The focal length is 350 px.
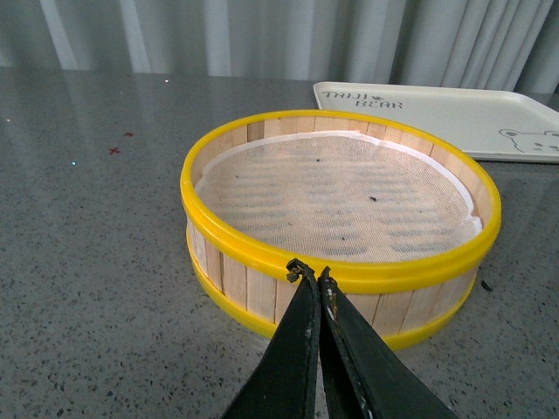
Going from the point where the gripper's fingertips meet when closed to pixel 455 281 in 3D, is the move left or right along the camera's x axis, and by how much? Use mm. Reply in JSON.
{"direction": "right", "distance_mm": 85}

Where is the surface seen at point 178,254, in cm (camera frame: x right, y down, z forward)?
(-7.5, 3.0, 25.9)

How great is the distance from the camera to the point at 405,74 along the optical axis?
693 mm

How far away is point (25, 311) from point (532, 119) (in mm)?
703

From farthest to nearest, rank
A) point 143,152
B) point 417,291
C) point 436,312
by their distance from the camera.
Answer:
point 143,152 → point 436,312 → point 417,291

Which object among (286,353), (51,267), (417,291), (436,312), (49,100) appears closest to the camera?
(286,353)

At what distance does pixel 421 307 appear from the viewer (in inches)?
7.28

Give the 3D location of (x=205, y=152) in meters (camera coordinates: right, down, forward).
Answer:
(-0.057, -0.049, 0.271)

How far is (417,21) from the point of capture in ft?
2.089

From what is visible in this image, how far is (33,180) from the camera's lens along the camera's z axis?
334 mm

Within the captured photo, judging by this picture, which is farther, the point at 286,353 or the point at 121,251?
the point at 121,251

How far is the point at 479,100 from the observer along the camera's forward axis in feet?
2.085

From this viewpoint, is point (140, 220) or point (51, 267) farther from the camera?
point (140, 220)

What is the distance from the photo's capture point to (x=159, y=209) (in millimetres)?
305

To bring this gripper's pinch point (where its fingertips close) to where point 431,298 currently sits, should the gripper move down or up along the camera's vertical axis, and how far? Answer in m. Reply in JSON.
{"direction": "down", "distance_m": 0.023}

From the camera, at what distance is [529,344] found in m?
0.210

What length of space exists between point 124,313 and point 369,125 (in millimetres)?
263

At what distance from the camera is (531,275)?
0.855 ft

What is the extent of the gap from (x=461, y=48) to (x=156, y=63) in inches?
22.47

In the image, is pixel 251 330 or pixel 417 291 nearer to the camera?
pixel 417 291

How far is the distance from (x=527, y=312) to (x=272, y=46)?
614 millimetres

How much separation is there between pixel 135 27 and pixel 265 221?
0.560 meters

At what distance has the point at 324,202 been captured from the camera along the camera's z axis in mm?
277

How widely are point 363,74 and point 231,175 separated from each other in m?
0.495

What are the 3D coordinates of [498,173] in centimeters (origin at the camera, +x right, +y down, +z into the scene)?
(25.2, -4.8, 39.8)

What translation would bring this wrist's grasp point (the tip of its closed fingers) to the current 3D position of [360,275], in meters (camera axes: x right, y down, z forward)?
(0.029, 0.007, 0.062)

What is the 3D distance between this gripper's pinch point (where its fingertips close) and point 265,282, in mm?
81
